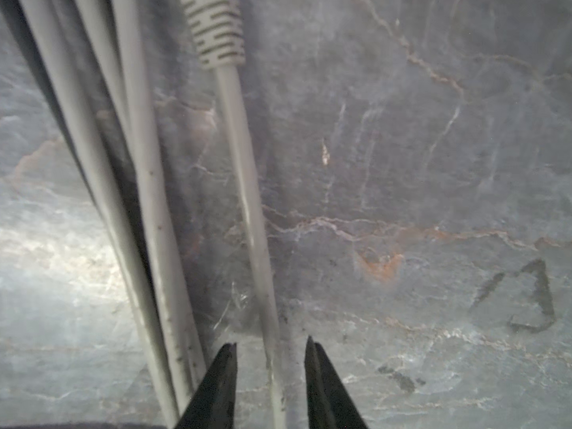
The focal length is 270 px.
Question: Please tell me the depth of the spot at pixel (228, 97) as seen from the camera.
Answer: Roughly 0.070 meters.

Question: What's the camera depth reading for the spot at pixel (440, 197)?
Answer: 0.101 meters.

Question: What's the depth to the spot at pixel (535, 139)?
Answer: I'd estimate 0.100 meters.

Question: What is the true 3D distance from the spot at pixel (554, 249) to the spot at pixel (535, 139)?
Answer: Just about 0.049 meters.

Question: Estimate the distance from the camera to the spot at pixel (523, 174).
Answer: 0.104 meters.

Question: Would you say the spot at pixel (554, 249) sits under 0.2 meters away from the camera?
Answer: Yes

Question: Find the distance between the spot at pixel (312, 278) and the camera.
Answer: Somewhere near 0.103 meters.

Question: What distance is the spot at pixel (471, 35) from the camera at?
Answer: It's 0.084 meters away.

